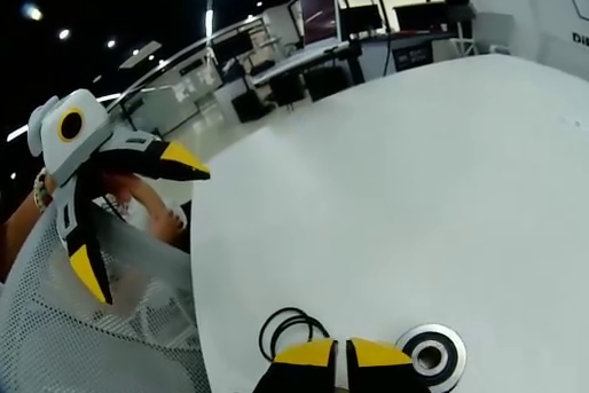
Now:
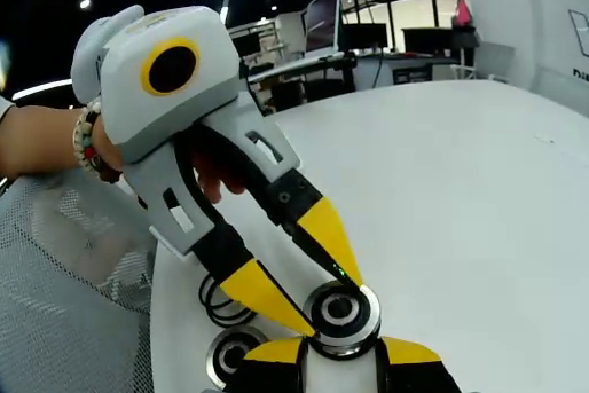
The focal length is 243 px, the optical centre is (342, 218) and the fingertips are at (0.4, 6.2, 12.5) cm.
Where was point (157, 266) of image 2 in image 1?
[196, 307]
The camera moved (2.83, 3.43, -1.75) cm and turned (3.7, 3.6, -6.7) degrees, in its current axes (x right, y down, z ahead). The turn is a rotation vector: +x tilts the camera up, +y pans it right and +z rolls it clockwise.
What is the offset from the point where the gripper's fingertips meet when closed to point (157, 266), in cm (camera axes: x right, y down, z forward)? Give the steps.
In image 1: (196, 307)
Lens distortion: too large to triangulate
Depth by eye ≈ 18.7 cm
Right of the camera ≈ -18.4 cm
Down from the camera ≈ 4.8 cm
From the fingertips = (right, down, depth) - fingertips = (-18.4, 4.8, 18.7) - (0.4, 6.2, 12.5) = (-18.8, -1.4, 6.2) cm
Between the fingers? no
